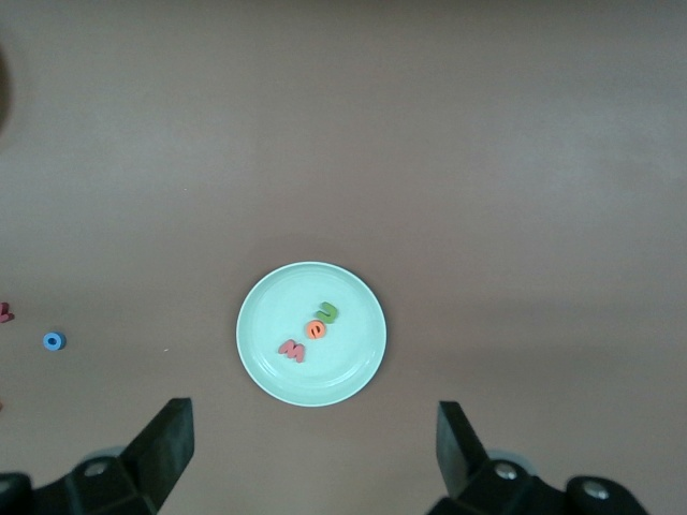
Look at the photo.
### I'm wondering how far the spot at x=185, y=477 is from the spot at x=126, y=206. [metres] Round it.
0.40 metres

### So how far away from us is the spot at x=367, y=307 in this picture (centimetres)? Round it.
56 centimetres

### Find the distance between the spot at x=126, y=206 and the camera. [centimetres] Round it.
55 centimetres

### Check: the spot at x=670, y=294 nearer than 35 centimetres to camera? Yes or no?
no

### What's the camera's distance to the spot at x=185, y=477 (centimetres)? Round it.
60 centimetres

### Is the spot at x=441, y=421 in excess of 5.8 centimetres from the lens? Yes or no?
yes

